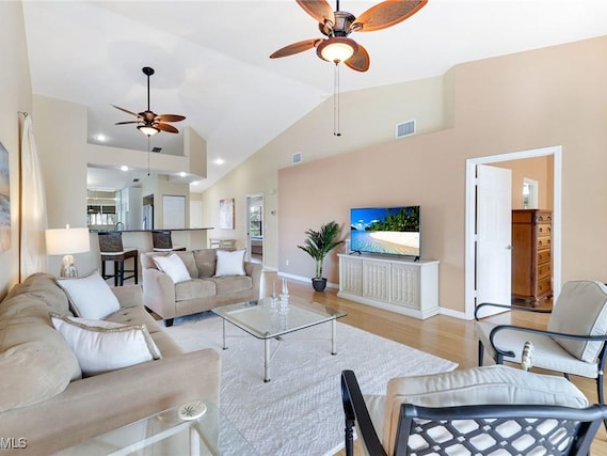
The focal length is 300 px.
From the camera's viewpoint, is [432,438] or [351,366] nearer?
[432,438]

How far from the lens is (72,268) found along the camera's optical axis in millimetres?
3259

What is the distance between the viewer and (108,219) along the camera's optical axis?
12.2 meters

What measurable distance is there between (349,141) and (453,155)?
198 centimetres

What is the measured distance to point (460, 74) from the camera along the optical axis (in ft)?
13.1

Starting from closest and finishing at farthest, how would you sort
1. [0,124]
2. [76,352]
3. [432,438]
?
1. [432,438]
2. [76,352]
3. [0,124]

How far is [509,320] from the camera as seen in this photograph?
400 cm

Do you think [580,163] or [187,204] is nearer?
[580,163]

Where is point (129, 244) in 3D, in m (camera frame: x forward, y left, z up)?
(6.38, 3.75, -0.35)

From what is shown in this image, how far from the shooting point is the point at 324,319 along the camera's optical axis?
283 centimetres

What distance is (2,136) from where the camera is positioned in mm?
2159

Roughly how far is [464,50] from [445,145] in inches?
43.7

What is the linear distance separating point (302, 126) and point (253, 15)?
10.9 ft

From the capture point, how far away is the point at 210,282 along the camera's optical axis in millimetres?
3844

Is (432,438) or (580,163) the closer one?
(432,438)

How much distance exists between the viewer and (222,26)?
349 cm

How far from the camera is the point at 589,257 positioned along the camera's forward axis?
10.2 ft

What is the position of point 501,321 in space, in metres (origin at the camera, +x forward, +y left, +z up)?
(3.95, -2.53, -1.20)

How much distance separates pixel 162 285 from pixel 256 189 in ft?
16.1

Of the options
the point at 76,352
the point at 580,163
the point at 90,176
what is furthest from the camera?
the point at 90,176

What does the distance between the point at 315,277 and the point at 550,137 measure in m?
4.13

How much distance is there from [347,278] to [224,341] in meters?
2.47

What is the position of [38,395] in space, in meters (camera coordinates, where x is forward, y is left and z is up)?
(1.06, 0.95, -0.60)
